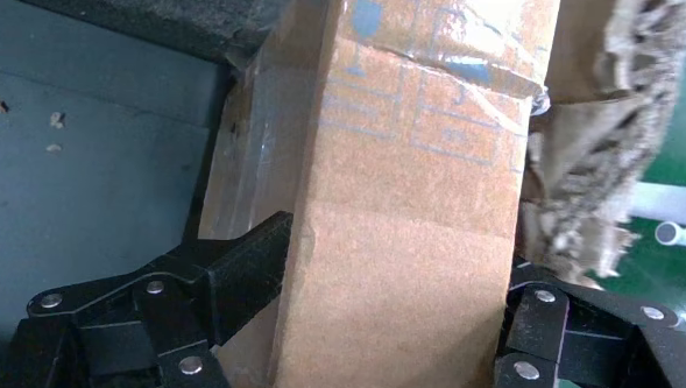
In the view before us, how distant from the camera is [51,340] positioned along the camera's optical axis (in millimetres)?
88

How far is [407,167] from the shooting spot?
112 mm

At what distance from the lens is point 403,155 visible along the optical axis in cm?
11.2

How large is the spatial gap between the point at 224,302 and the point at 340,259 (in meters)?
0.031

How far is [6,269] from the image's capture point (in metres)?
0.300

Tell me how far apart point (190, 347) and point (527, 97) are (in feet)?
0.291

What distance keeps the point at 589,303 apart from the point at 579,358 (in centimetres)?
1.2

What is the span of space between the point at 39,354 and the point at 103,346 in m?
0.015

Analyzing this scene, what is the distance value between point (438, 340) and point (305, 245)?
0.037 m

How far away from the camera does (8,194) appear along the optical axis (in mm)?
295

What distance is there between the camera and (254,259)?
0.123m

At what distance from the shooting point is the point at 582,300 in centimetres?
11.1

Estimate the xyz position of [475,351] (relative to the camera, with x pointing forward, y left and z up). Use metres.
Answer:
(0.116, -0.030, -0.036)

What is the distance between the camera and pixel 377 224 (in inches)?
4.37

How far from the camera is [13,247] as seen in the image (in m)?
0.300

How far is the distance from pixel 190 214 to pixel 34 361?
25.5cm

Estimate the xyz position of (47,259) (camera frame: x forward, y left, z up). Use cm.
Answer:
(30.7, 18.6, -4.1)

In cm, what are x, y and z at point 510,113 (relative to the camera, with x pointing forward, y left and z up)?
(11.6, -3.7, 1.8)
